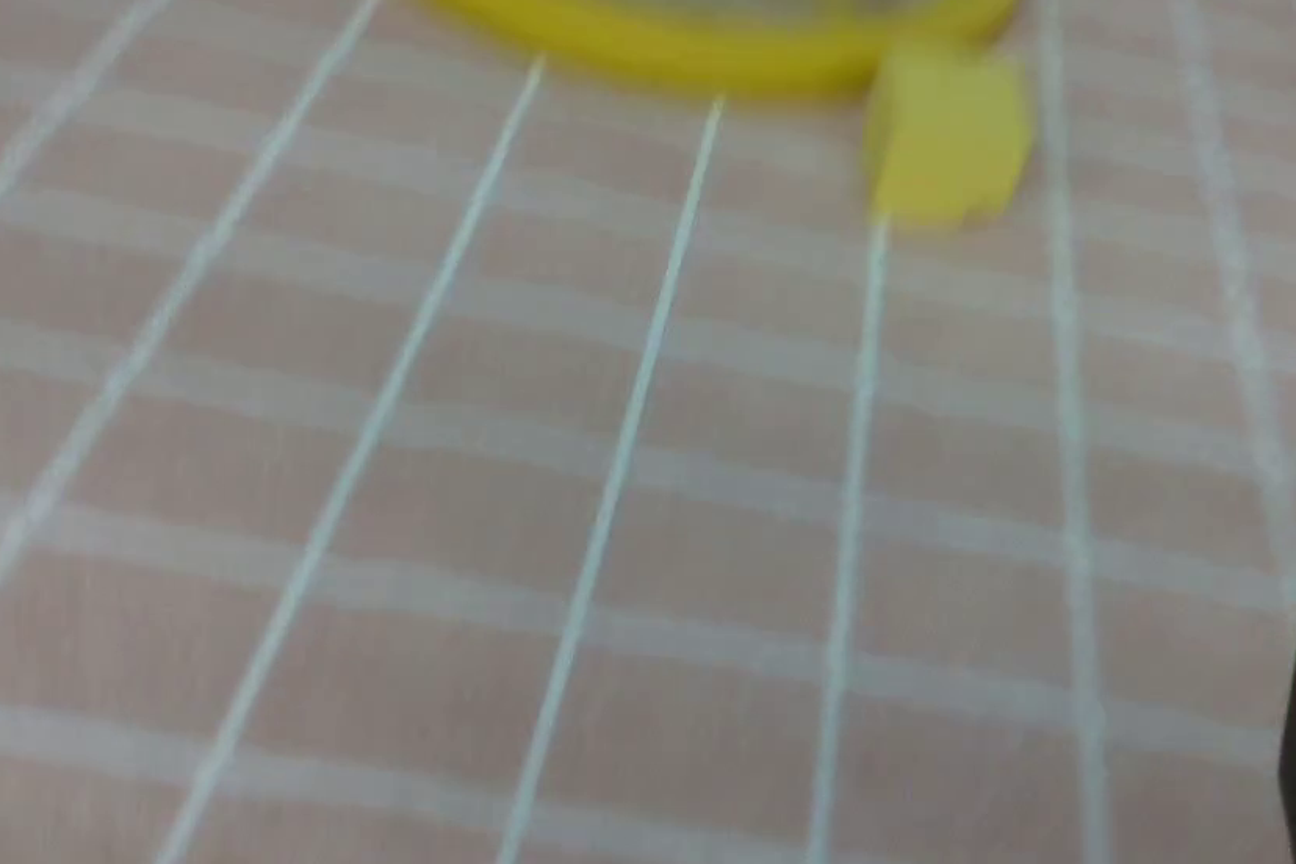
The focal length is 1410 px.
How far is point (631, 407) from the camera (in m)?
0.29
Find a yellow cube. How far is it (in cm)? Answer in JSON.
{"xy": [944, 115], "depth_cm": 34.5}
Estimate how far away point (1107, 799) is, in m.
0.25
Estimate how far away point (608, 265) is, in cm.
32.6
